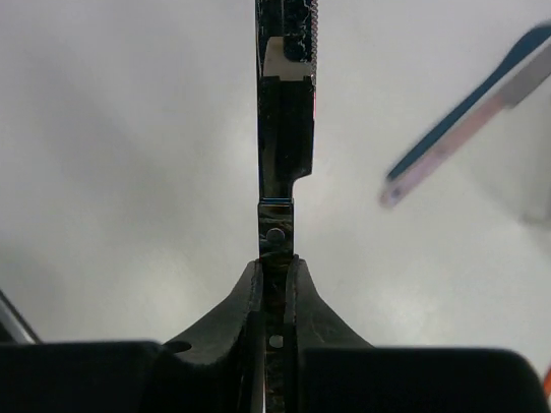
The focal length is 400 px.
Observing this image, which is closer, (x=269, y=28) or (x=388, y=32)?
(x=269, y=28)

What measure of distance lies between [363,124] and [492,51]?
0.362 ft

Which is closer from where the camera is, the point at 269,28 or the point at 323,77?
the point at 269,28

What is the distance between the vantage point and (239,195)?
0.284 m

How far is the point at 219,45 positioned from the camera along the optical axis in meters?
0.290

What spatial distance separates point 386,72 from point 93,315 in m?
0.269

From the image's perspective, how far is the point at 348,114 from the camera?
0.938 ft

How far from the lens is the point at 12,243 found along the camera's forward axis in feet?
0.933

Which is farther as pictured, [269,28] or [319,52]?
[319,52]

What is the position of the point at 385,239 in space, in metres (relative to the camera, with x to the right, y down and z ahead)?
(0.078, 0.023, 0.280)

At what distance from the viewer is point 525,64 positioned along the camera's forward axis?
0.933 ft

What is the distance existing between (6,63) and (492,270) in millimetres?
374

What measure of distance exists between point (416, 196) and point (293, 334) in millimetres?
225

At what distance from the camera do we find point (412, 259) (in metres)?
0.279

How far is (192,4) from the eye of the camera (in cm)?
29.2

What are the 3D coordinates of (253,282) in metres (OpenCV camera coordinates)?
(-0.006, 0.022, 0.116)

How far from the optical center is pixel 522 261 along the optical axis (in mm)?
277

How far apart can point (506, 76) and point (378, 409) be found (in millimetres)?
320

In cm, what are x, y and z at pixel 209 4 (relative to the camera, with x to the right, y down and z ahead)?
(-4.7, -14.4, 29.2)

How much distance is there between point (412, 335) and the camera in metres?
0.276

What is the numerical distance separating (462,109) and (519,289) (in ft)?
0.444
